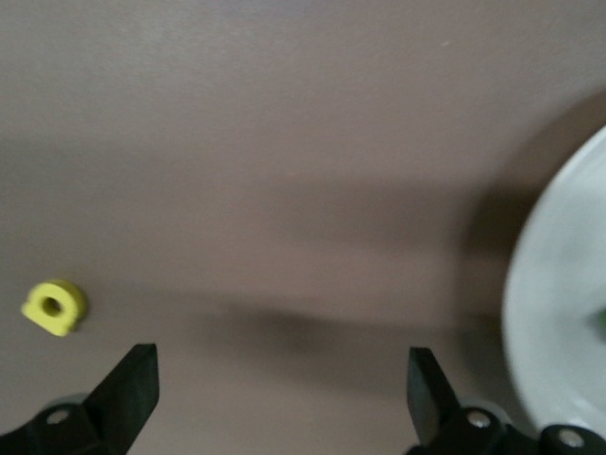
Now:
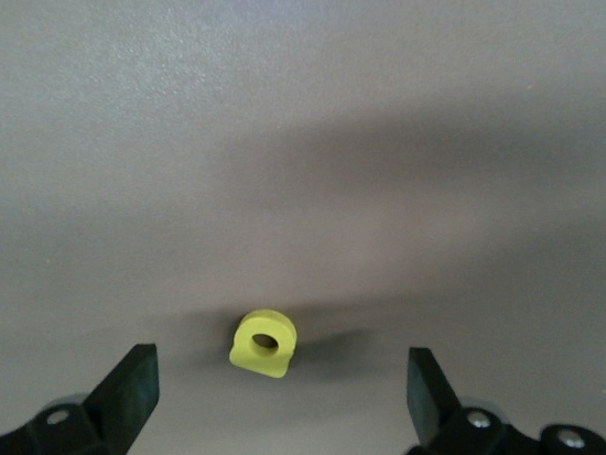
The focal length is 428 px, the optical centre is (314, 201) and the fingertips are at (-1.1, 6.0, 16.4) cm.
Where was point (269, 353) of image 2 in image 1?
[55, 314]
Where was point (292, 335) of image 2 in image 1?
[76, 303]
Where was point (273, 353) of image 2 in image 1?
[59, 315]
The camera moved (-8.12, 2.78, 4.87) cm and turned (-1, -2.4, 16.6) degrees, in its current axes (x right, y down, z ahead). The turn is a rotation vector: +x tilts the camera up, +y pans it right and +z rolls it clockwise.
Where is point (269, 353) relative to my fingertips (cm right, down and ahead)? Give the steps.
Match in image 1: (55, 314)
Lens distortion: small
Corrected for the turn = (55, 314) rotated by (1, 2.4, -16.6) degrees = (120, 368)
Disparity in x = 120 - 269 = -149 px
Pixels from centre = 120 - 314 = -194 px
Depth = (focal length × move right - pixels from centre × move ahead) / disparity = (428 × (-8.12) - (-194) × 4.87) / (-149) = (-3475.36 - (-944.78)) / (-149) = -2530.58 / (-149) = 17.0 cm
Right of the camera = (x - centre x) × depth / focal length = (269 - 314) × 17.0 / 428 = -1.8 cm
Down from the camera = (y - centre y) × depth / focal length = (353 - 201) × 17.0 / 428 = 6.0 cm
Offset = (right, down, depth) - fingertips = (-1.8, 6.0, 17.0) - (-1.1, 6.0, 16.4) = (-0.7, 0.0, 0.6) cm
Is that point where the fingertips would close? maybe
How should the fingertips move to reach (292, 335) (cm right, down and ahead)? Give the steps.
Match in image 1: (76, 303)
Lens distortion: small
Corrected for the turn = (76, 303) rotated by (1, 2.4, -16.6) degrees = (137, 353)
Disparity in x = 137 - 292 = -155 px
Pixels from centre = 137 - 314 = -177 px
Depth = (focal length × move right - pixels from centre × move ahead) / disparity = (428 × (-8.12) - (-177) × 4.87) / (-155) = (-3475.36 - (-861.99)) / (-155) = -2613.37 / (-155) = 16.9 cm
Right of the camera = (x - centre x) × depth / focal length = (292 - 314) × 16.9 / 428 = -0.9 cm
Down from the camera = (y - centre y) × depth / focal length = (335 - 201) × 16.9 / 428 = 5.3 cm
Offset = (right, down, depth) - fingertips = (-0.9, 5.3, 16.9) - (-1.1, 6.0, 16.4) = (0.2, -0.7, 0.5) cm
Is that point where the fingertips would close? maybe
